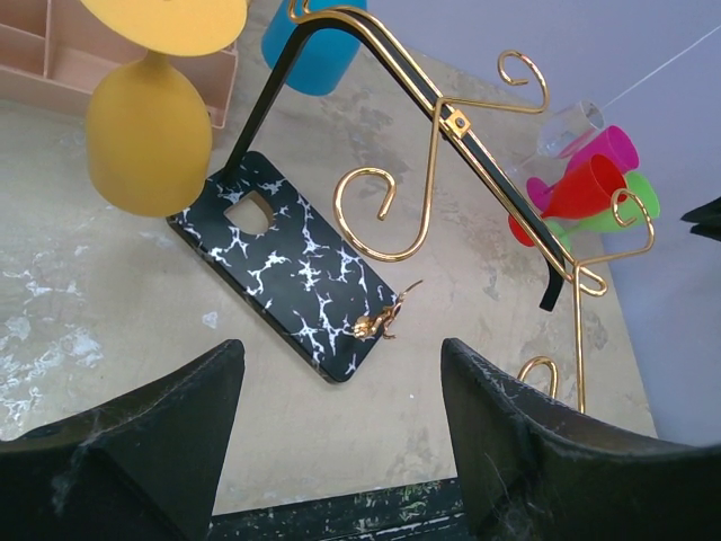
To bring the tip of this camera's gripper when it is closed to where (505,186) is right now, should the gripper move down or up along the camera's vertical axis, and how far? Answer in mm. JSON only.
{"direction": "up", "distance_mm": 84}

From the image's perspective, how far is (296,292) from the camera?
1.577 feet

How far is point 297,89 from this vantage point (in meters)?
0.426

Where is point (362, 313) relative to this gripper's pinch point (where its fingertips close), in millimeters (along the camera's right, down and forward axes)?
(3, 21, 366)

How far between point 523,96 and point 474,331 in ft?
1.908

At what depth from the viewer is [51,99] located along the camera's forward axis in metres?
0.418

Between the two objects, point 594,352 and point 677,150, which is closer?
point 594,352

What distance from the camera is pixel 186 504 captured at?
9.9 cm

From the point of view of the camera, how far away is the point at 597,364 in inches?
29.46

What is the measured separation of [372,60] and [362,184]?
0.248 meters

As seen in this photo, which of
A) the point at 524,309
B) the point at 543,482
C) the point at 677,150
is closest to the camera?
the point at 543,482

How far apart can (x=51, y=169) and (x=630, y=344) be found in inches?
36.53

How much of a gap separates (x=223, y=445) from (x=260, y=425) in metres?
0.327

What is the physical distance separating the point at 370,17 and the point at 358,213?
0.320m

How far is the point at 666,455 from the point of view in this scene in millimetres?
42

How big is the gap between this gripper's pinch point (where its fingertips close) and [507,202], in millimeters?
191

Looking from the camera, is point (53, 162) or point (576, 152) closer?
point (53, 162)

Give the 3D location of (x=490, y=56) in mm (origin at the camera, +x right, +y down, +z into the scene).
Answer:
(236, -413, 825)

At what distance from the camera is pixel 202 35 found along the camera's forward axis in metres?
0.192

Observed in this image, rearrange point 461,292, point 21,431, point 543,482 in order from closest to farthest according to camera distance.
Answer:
point 543,482 → point 21,431 → point 461,292

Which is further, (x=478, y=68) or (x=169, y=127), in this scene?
(x=478, y=68)

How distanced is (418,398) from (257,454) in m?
0.207

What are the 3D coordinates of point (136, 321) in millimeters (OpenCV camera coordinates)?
(-215, 44, 407)

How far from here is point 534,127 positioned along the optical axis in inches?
35.94

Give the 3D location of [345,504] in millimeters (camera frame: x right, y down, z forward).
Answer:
(-22, 240, 455)

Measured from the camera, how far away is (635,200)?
0.376 meters

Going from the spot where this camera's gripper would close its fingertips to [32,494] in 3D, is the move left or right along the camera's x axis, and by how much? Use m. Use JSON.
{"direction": "left", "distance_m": 0.033}
